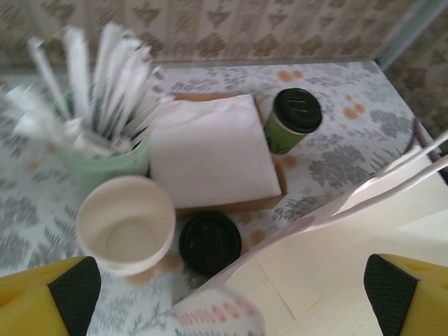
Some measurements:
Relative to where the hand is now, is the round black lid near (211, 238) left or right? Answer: Left
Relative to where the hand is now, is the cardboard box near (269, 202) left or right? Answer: Right
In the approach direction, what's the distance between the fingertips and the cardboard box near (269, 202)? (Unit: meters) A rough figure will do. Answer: About 0.31 m
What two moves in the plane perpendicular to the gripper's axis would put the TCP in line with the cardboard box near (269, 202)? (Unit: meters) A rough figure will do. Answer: 0.07 m to the right and 0.17 m down
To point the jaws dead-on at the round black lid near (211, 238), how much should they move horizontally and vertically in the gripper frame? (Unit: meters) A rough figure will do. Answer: 0.03 m to the left and 0.20 m down
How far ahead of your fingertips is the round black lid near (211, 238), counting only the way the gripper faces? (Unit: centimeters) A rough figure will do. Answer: About 25 cm
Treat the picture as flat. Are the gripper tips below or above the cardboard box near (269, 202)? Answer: Below
